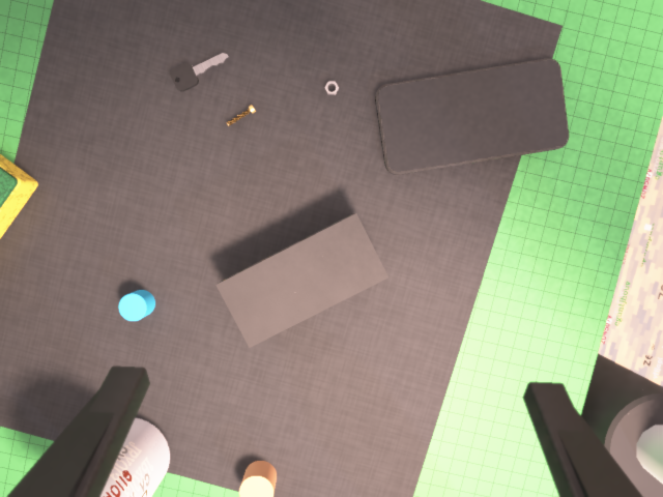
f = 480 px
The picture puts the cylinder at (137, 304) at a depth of 37.3 cm.
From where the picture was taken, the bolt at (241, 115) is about 37.9 cm away.
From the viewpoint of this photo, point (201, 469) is 40.3 cm away.
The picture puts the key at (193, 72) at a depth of 37.7 cm.
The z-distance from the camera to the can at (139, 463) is 34.9 cm.
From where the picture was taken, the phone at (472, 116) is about 37.6 cm away.
